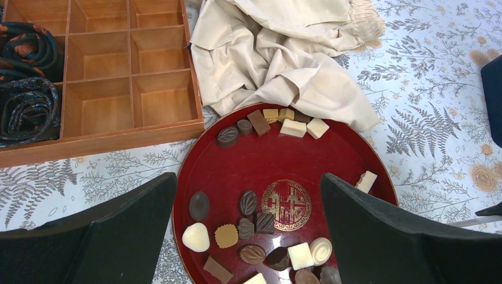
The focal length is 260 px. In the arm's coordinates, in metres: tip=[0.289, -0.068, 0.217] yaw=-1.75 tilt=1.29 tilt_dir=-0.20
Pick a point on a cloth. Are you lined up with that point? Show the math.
Cloth: pixel (32, 58)
Where the gripper would land if it went straight down: (235, 221)
Gap right in the picture ≈ -0.267 m
Gap up in the picture ≈ 0.185 m
Picture right, in the arm's axes = (cos(yaw), sin(yaw)) = (cos(-1.75), sin(-1.75)) = (-0.178, -0.984)
Picture up, in the arm's axes = (-sin(yaw), cos(yaw)) = (0.984, -0.178)
Move = gap right × picture right + gap up × picture up = -0.267 × (-0.178, -0.984) + 0.185 × (0.984, -0.178) = (0.230, 0.230) m
Goal = tip + move = (0.289, -0.068) + (0.230, 0.230) = (0.519, 0.162) m
Distance to move = √(0.230² + 0.230²) = 0.325 m
Lined up (within 0.02 m)? 0.325 ≥ 0.02, so no
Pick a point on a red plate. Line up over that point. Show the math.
Red plate: pixel (281, 160)
Where the gripper would land if it went straight down: (235, 221)
Gap right in the picture ≈ 0.065 m
Gap up in the picture ≈ 0.087 m
Picture right, in the arm's axes = (cos(yaw), sin(yaw)) = (cos(-1.75), sin(-1.75)) = (-0.178, -0.984)
Picture up, in the arm's axes = (-sin(yaw), cos(yaw)) = (0.984, -0.178)
Move = gap right × picture right + gap up × picture up = 0.065 × (-0.178, -0.984) + 0.087 × (0.984, -0.178) = (0.074, -0.079) m
Goal = tip + move = (0.289, -0.068) + (0.074, -0.079) = (0.363, -0.147) m
Distance to move = √(0.074² + (-0.079)²) = 0.108 m
Lined up before moving (within 0.02 m)? 0.108 ≥ 0.02, so no
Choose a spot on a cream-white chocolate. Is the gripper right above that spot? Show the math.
Cream-white chocolate: pixel (321, 248)
Where the gripper would land if it went straight down: (235, 221)
Gap right in the picture ≈ 0.111 m
Gap up in the picture ≈ -0.033 m
Picture right, in the arm's axes = (cos(yaw), sin(yaw)) = (cos(-1.75), sin(-1.75)) = (-0.178, -0.984)
Picture up, in the arm's axes = (-sin(yaw), cos(yaw)) = (0.984, -0.178)
Move = gap right × picture right + gap up × picture up = 0.111 × (-0.178, -0.984) + (-0.033) × (0.984, -0.178) = (-0.052, -0.103) m
Goal = tip + move = (0.289, -0.068) + (-0.052, -0.103) = (0.237, -0.171) m
Distance to move = √((-0.052)² + (-0.103)²) = 0.115 m
Lined up (within 0.02 m)? 0.115 ≥ 0.02, so no
